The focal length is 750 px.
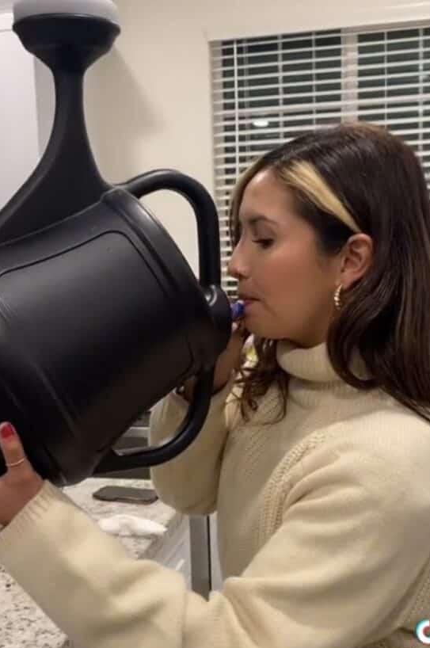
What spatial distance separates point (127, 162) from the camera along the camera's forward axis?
305 centimetres

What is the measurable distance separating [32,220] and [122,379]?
6.5 inches

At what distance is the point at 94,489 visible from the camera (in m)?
1.56

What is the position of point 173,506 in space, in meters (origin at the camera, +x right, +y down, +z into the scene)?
(-0.06, 0.26, 1.08)

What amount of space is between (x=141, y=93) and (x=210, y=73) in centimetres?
29

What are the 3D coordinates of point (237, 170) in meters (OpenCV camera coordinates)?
(0.09, -0.61, 3.01)

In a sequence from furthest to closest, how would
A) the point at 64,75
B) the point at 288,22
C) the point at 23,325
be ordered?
the point at 288,22 → the point at 64,75 → the point at 23,325

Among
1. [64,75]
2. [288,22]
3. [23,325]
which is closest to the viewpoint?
[23,325]

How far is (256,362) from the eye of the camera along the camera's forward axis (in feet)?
3.33

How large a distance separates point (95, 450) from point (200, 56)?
8.33 ft

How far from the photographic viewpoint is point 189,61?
116 inches

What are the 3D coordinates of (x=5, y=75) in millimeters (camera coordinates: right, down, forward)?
(-684, -809, 2448)

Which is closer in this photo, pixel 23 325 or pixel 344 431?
pixel 23 325

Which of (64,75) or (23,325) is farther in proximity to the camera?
(64,75)

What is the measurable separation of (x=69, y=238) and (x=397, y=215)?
1.26 ft

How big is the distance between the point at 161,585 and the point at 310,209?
1.38ft

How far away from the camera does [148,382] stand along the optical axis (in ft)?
2.21

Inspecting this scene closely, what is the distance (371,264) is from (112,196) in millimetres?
315

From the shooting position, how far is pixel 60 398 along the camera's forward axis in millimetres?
611

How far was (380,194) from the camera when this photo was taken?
841mm

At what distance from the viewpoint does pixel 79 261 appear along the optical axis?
25.3 inches

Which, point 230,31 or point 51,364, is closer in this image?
point 51,364

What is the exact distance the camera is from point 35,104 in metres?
2.39
